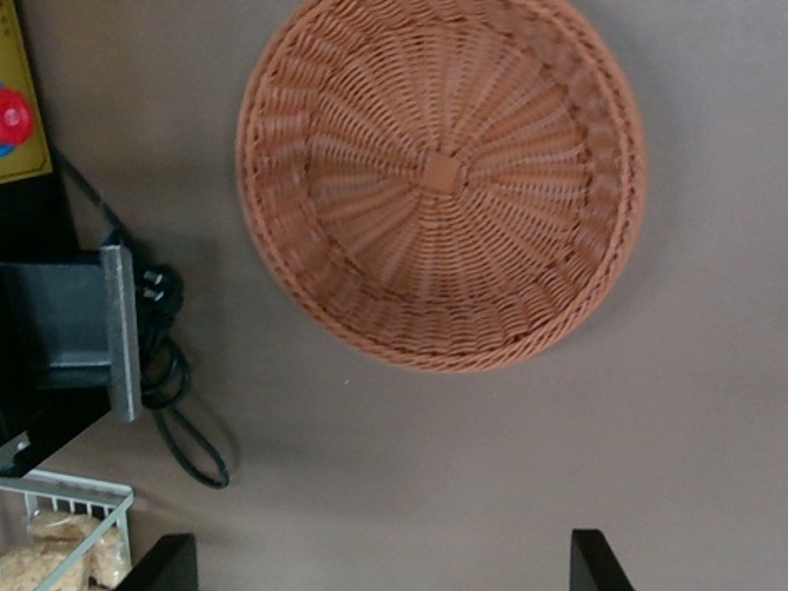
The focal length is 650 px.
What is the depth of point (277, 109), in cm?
46.9
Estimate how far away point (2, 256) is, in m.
0.490
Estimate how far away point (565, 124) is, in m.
0.465
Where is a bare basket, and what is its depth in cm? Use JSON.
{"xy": [443, 147], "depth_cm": 48.0}
